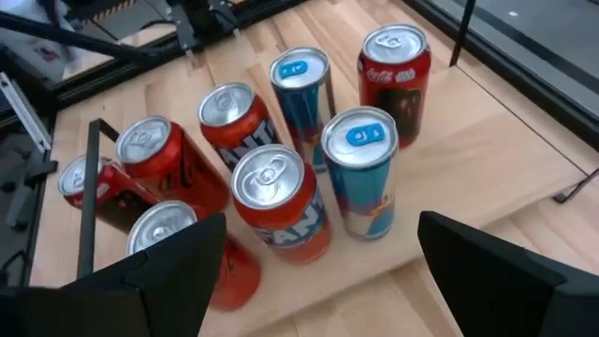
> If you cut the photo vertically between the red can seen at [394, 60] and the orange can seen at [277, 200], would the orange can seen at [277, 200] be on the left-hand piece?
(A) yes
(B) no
A
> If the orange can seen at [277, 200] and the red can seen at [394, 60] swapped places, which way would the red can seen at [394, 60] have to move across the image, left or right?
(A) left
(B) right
A
